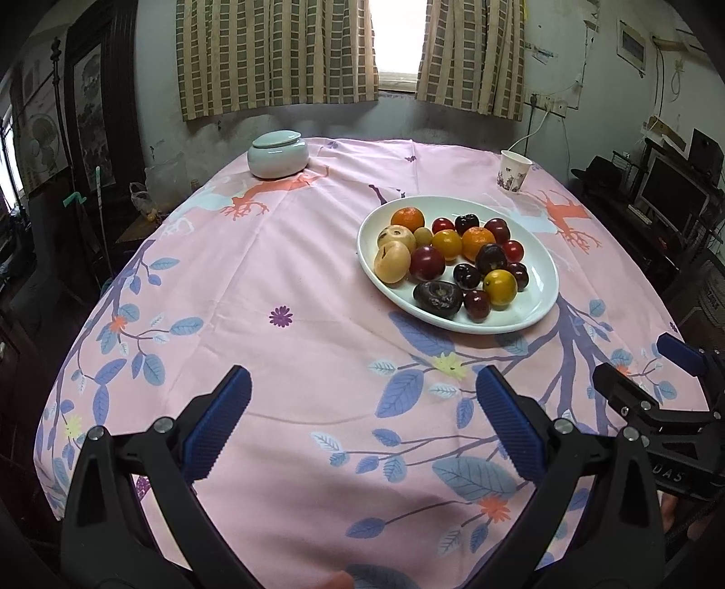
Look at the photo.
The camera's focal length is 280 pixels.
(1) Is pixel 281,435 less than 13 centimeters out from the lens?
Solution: No.
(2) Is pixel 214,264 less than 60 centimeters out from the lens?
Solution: Yes.
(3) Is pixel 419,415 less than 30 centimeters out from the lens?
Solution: Yes.
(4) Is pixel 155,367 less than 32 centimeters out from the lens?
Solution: Yes.
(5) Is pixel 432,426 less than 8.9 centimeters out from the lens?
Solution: No.
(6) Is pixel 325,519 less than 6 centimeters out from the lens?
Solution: No.
